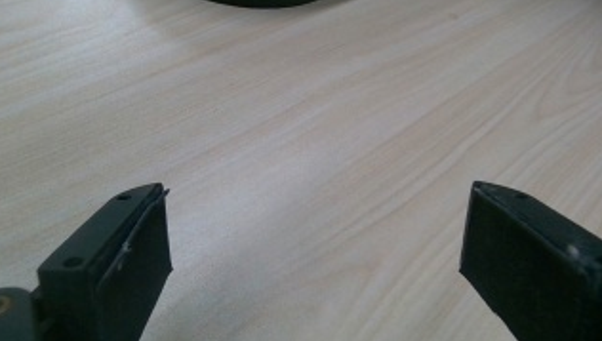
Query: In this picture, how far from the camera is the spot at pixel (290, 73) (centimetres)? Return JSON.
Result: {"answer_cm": 20}
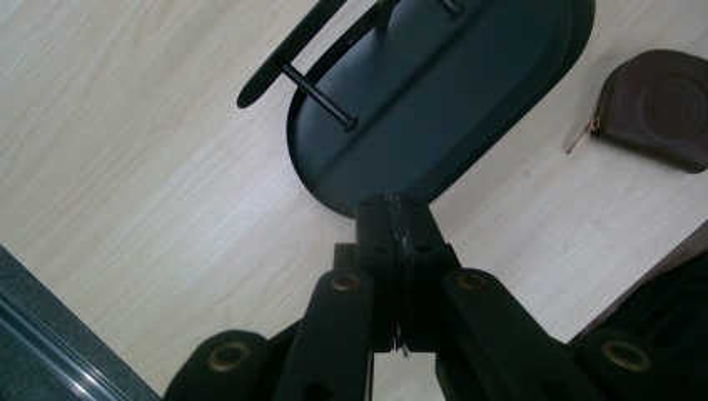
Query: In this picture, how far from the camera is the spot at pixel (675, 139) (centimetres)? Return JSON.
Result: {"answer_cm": 31}
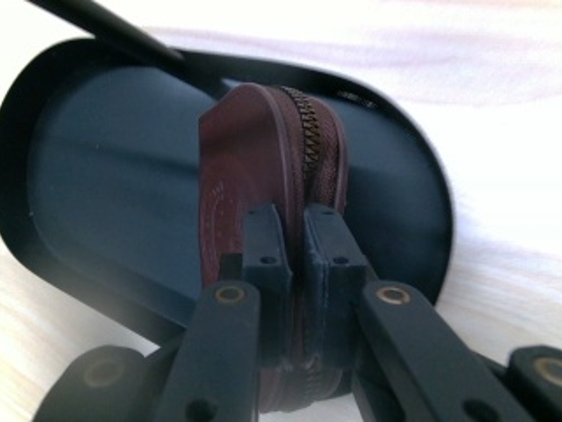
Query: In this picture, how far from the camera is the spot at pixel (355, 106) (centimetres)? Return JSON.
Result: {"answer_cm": 19}
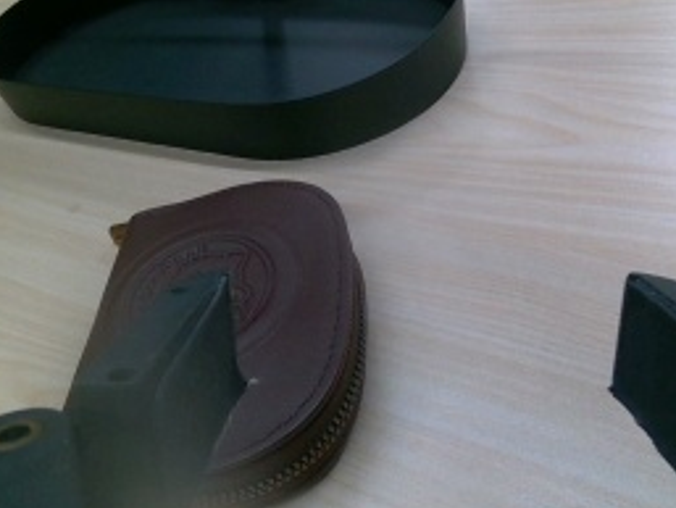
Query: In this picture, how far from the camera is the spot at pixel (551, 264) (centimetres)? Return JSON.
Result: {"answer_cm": 18}
